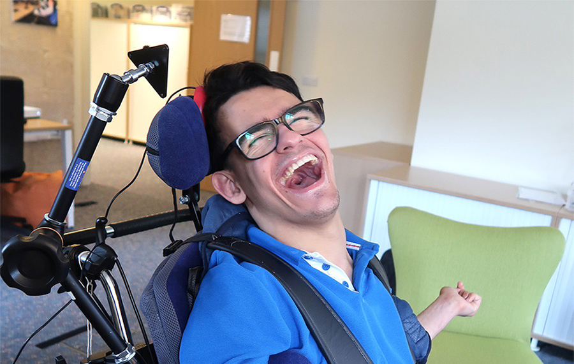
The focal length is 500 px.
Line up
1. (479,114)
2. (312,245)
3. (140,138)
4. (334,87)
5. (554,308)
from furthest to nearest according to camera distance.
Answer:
(140,138), (334,87), (479,114), (554,308), (312,245)

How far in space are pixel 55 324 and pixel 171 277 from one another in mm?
1824

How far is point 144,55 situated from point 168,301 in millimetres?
511

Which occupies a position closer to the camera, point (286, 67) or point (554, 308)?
point (554, 308)

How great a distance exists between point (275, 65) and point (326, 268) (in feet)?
13.4

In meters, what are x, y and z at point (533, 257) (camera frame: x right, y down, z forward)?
(0.88, 0.27, 1.79)

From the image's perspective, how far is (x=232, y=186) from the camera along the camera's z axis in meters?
1.18

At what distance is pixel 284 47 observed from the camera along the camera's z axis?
5.12 meters

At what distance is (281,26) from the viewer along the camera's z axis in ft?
16.1

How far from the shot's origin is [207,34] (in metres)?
5.07

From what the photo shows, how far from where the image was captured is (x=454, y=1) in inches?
110

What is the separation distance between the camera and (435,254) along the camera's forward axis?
6.09ft

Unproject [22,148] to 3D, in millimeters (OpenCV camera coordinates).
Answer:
(-1761, -225, 3328)

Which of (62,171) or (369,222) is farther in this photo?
(62,171)

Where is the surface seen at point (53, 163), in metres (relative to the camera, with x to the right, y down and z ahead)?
(-2.23, -0.18, 4.77)

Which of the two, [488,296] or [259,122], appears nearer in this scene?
[259,122]

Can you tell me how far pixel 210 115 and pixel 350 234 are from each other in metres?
0.49

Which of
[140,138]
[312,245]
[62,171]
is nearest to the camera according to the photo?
[312,245]

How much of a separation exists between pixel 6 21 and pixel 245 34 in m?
2.07

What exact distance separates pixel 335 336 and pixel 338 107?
164 inches

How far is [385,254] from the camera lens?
2.11m

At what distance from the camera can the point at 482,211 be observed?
2418 mm

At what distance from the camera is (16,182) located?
3.50m
